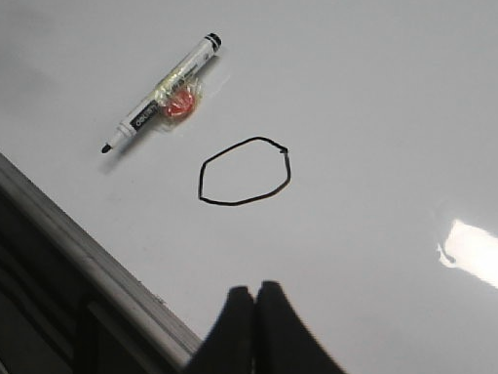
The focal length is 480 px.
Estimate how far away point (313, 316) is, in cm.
29.9
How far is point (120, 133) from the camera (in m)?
0.39
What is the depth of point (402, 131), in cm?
34.5
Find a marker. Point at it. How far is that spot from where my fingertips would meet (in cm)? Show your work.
Where the fingertips would meet: pixel (260, 319), depth ≈ 11.7 cm
Marker: pixel (191, 63), depth ≈ 40.4 cm
Forward = object depth - fingertip depth = 40.4 - 11.7 = 28.7 cm
Right of the fingertips ≈ -5.6 cm
Down from the fingertips ≈ -13.8 cm
Straight-line distance = √(forward² + right² + down²) = √(28.7² + (-5.6)² + (-13.8)²) = 32.3 cm
